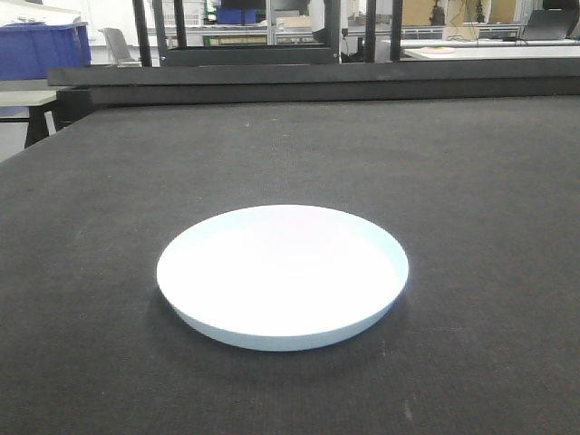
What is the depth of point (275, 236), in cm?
40.5
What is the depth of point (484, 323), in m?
0.295
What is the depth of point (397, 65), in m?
0.972
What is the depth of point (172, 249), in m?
0.350
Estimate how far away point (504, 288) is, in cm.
33.0
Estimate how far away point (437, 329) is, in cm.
29.0
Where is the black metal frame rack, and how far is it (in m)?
(182, 55), 1.731 m
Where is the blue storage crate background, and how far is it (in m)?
(28, 50), 1.554 m
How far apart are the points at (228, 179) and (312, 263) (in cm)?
23.2
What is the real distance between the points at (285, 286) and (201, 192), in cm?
22.6
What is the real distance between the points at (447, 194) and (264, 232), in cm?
22.6
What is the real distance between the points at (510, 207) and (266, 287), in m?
0.293
